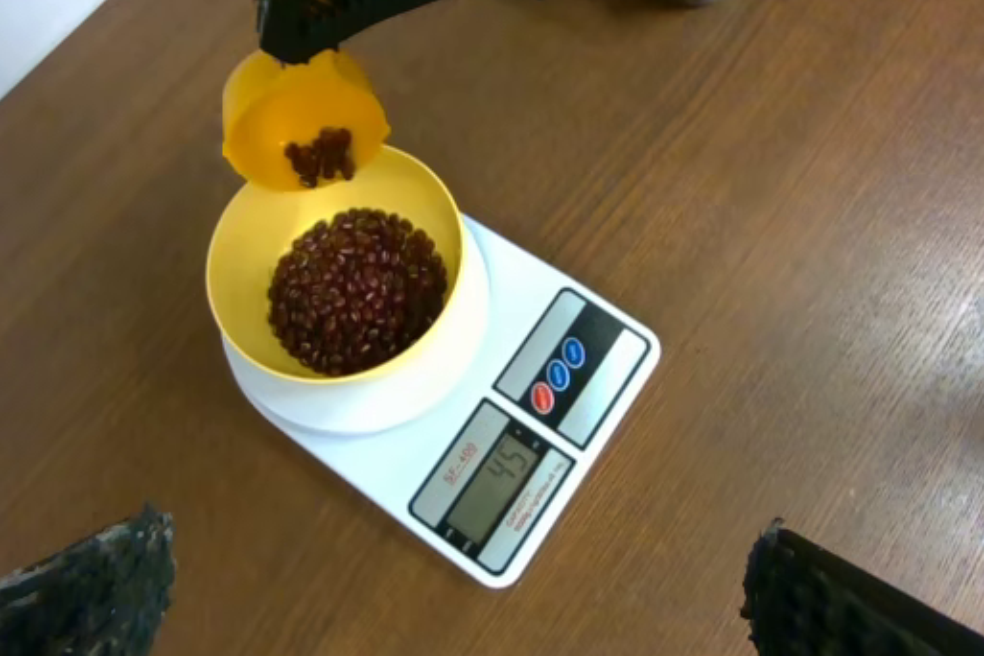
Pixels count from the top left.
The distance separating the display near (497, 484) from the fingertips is 215 mm.
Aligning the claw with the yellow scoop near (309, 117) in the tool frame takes 61 mm left and 43 mm up.
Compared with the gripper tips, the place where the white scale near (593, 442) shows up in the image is higher.
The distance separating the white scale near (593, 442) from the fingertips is 227 mm.
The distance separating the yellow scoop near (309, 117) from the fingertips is 197 mm.
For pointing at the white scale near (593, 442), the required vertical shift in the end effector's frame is down.
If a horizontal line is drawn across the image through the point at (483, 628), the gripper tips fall above it.
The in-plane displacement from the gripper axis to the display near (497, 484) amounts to 14 mm right and 127 mm down.
